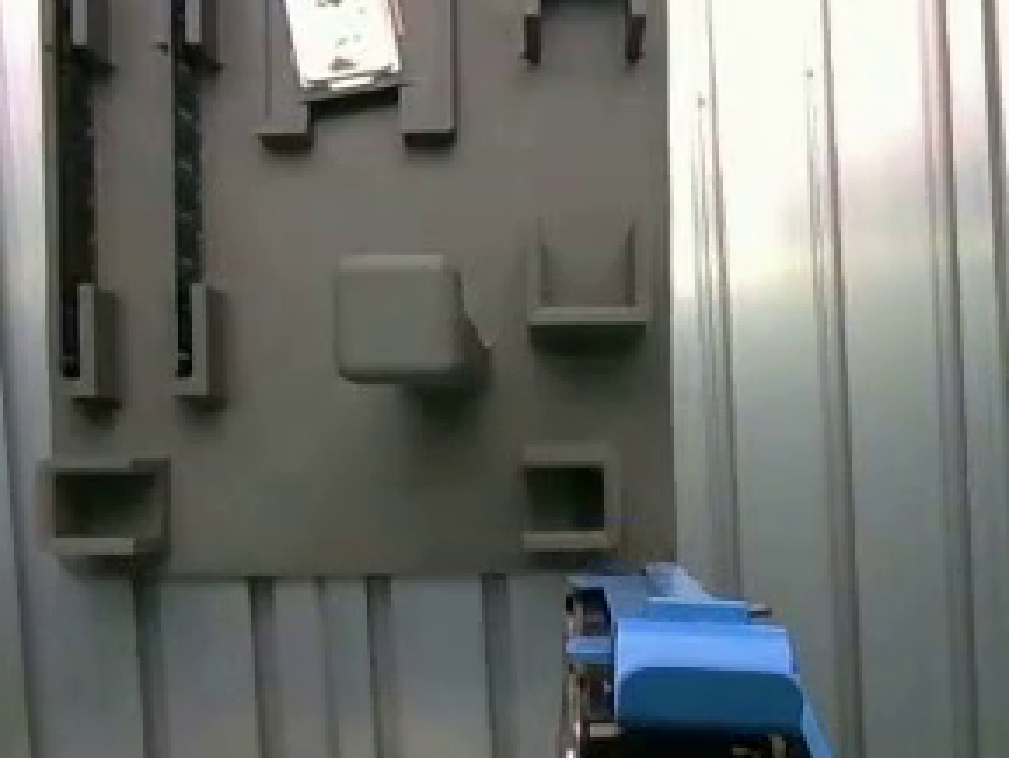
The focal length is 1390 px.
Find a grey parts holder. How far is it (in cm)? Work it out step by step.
Position in the image: (361, 151)
Edges: (52, 251), (669, 238)
Span in the image = sqrt((669 - 52)^2 + (251 - 238)^2) = 617 px
Physical span: about 20.0 cm
Distance = focal length * physical span / span in the image = 1390 * 20.0 / 617 = 45.1 cm
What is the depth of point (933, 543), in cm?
47.4
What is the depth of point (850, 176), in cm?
46.8
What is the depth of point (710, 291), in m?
0.470
